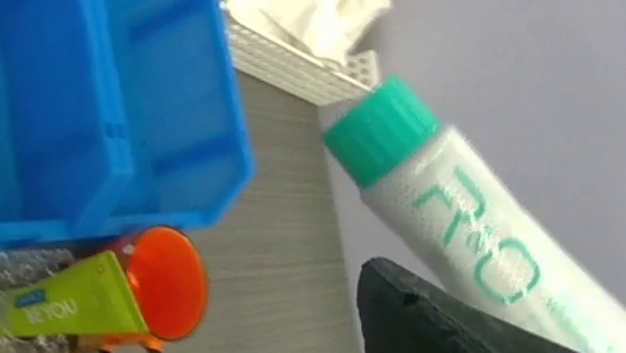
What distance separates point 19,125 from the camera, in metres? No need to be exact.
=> 0.51 m
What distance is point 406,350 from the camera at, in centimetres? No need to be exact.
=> 12 cm
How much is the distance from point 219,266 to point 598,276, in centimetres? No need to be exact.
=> 39 cm
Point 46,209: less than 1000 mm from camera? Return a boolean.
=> True
